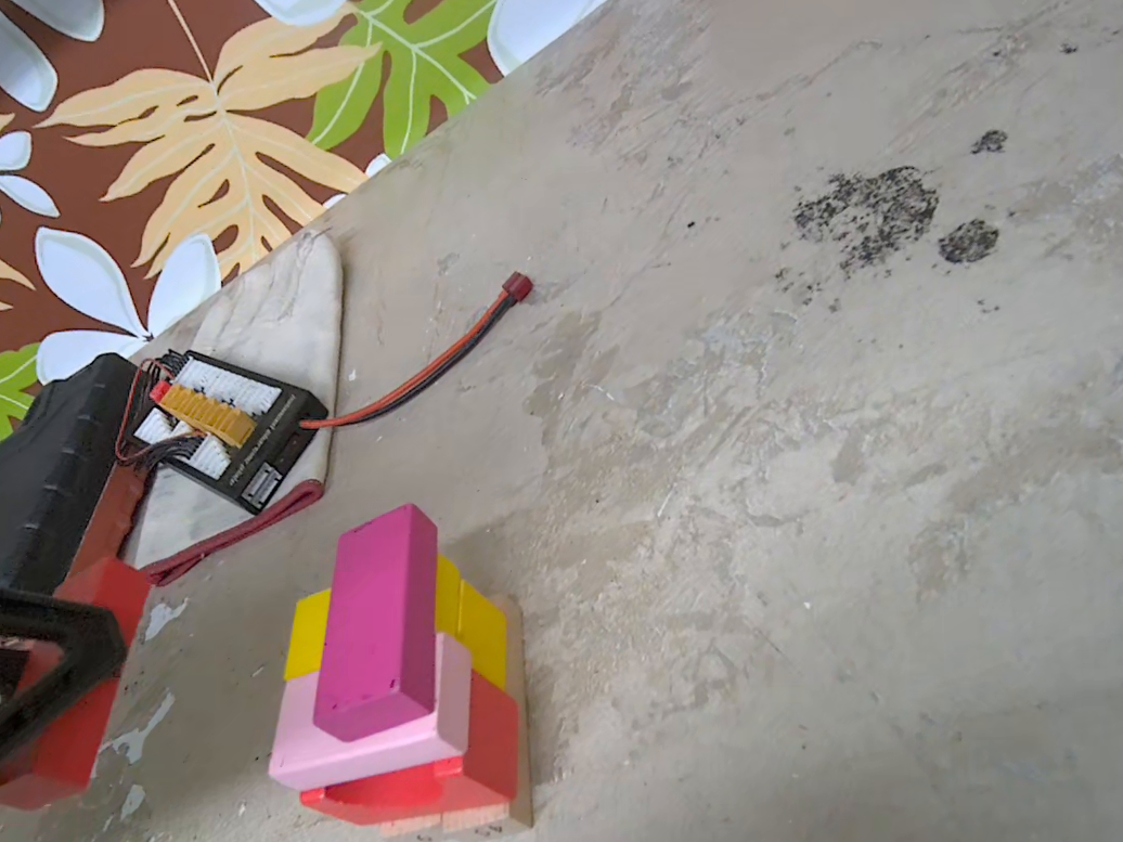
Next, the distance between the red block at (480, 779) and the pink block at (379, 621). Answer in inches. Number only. 2.0
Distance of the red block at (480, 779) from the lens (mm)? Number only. 205
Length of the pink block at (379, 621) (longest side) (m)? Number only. 0.060
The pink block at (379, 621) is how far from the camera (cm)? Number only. 19.8
